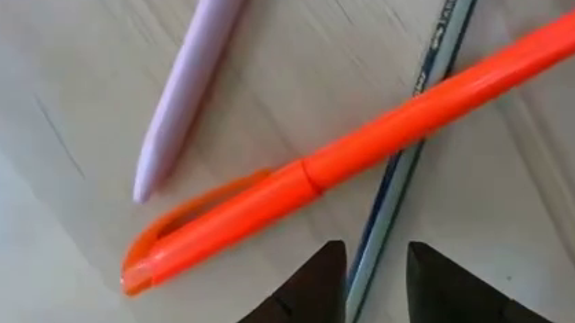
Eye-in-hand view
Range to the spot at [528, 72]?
approx. 3.9in
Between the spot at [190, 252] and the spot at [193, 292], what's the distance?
approx. 0.8in
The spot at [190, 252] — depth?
approx. 4.9in
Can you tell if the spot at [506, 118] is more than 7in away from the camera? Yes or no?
no
